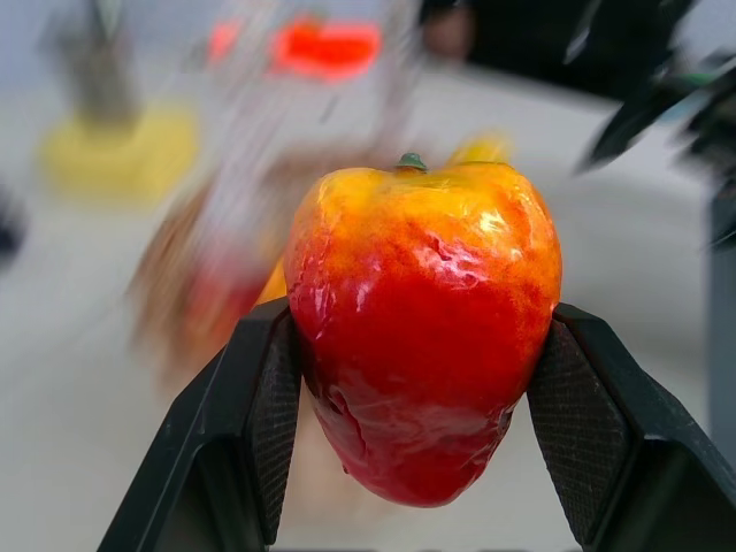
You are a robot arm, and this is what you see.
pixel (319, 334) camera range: 8 centimeters
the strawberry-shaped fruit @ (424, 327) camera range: 7 centimeters
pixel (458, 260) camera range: 7 centimeters
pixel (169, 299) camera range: 23 centimeters
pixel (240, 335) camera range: 8 centimeters
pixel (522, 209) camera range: 8 centimeters
